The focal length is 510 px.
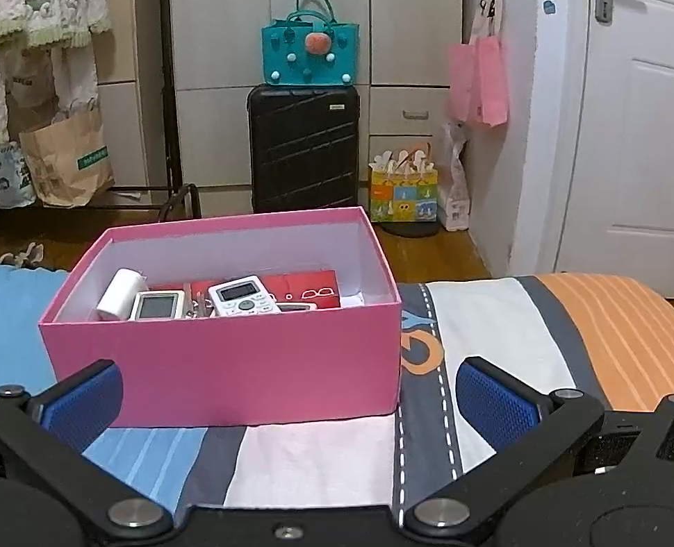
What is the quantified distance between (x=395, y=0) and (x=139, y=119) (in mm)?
1064

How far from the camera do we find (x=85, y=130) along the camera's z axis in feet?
5.35

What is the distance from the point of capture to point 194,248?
55.8 cm

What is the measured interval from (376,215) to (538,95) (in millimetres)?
827

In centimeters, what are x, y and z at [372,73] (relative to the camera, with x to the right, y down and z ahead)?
(14.0, -72.5, 178.6)

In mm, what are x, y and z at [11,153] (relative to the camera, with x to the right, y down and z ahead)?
(-1140, -419, 1529)

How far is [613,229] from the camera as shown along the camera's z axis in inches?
54.74

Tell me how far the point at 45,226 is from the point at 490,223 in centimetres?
165.5

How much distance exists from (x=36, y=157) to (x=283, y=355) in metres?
1.56

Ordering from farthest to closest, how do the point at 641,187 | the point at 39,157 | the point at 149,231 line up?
the point at 39,157
the point at 641,187
the point at 149,231

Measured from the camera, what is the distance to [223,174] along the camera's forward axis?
1896mm

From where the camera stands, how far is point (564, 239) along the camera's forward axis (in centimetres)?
142.1

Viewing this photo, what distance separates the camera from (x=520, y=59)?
1290 millimetres

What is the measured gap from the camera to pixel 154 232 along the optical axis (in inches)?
21.41

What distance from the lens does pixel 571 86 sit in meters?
1.22

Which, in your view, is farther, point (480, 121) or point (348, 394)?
point (480, 121)

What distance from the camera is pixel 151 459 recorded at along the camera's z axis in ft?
1.27

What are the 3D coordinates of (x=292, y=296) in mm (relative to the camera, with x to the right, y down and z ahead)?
(-48, 24, 558)

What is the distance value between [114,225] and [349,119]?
1007mm

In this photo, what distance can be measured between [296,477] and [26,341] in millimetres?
370

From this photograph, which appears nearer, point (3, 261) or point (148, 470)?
point (148, 470)

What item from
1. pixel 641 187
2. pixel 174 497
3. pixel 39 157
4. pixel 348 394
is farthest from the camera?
pixel 39 157

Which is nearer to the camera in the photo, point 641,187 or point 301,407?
point 301,407
